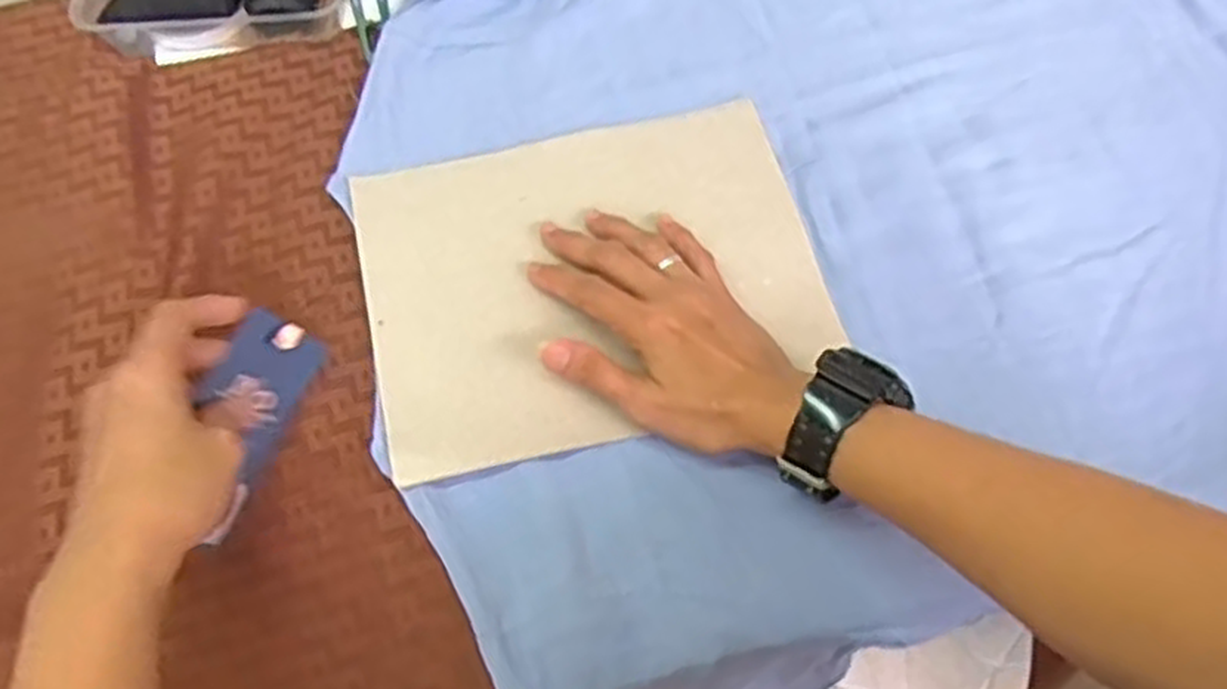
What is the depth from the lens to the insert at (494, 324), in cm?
51.9
